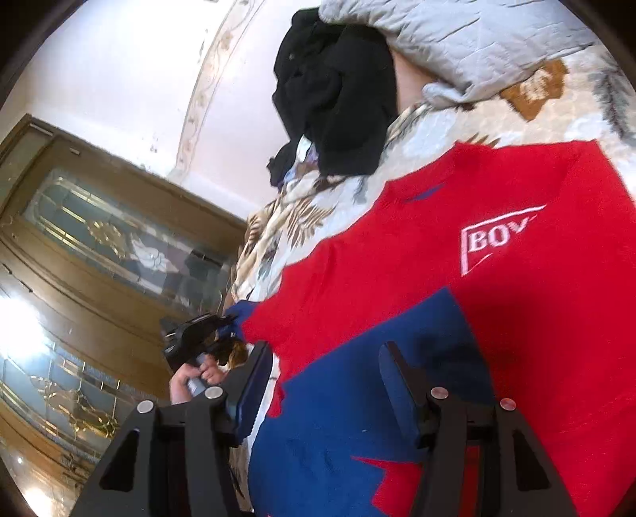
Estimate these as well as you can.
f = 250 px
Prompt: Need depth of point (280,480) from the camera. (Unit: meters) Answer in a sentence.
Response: From the viewpoint of this photo, point (280,480) is 0.203 meters away.

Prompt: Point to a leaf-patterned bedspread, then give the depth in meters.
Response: (302,215), 0.507 meters

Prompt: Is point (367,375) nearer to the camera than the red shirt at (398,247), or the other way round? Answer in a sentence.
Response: Of the red shirt at (398,247) and point (367,375), the one in front from the camera's view is point (367,375).

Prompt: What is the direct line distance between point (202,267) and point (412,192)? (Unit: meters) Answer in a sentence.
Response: Between point (202,267) and point (412,192), the distance is 1.087 meters.

